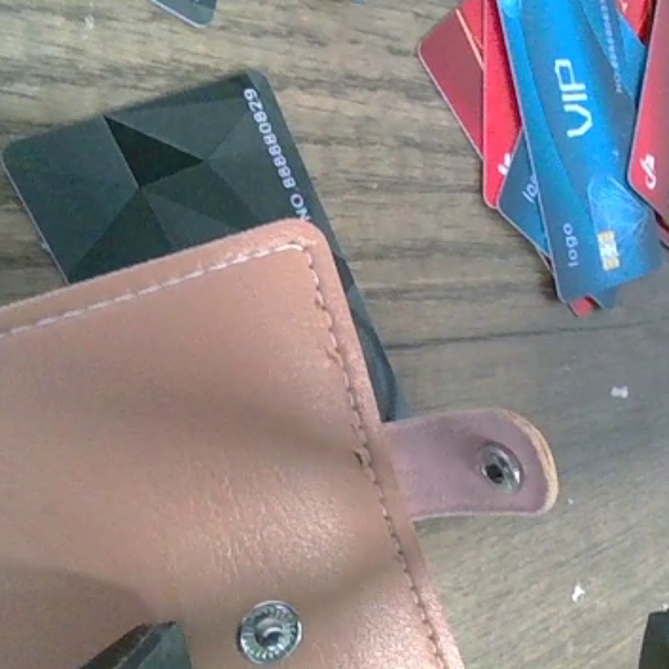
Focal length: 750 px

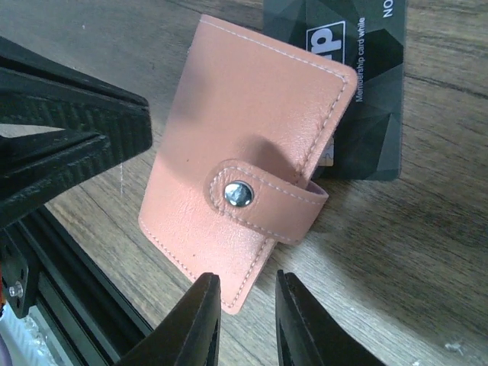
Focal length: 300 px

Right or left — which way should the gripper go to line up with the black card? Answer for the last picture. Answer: right
